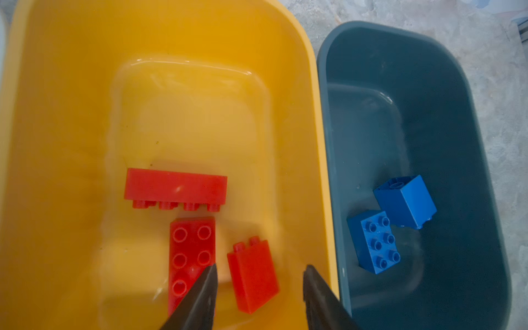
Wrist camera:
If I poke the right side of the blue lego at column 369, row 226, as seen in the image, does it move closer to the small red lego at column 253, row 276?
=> yes
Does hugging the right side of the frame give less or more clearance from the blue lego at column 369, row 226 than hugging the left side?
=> less
